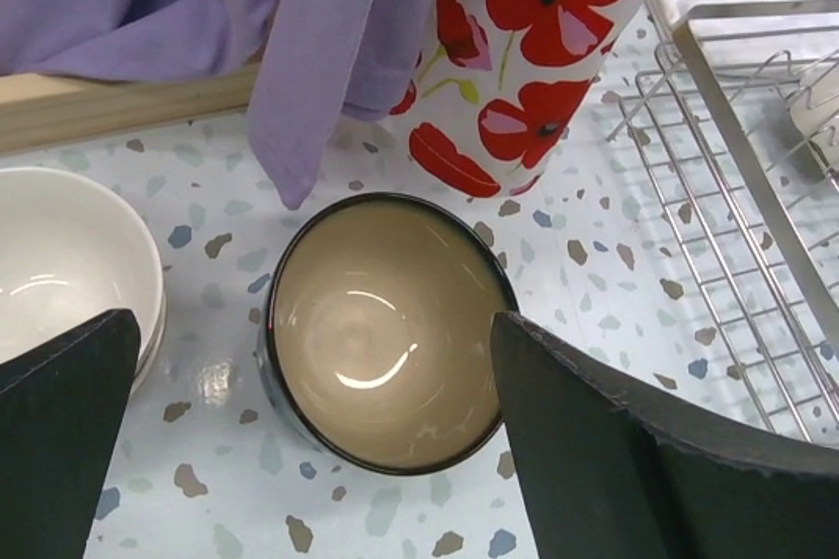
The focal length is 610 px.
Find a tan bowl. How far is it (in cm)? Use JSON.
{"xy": [388, 292], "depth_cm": 32.1}
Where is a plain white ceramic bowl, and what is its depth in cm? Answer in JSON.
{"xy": [11, 256], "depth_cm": 28.3}
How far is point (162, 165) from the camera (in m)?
0.372
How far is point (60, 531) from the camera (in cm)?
10.8
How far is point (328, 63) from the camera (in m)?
0.196
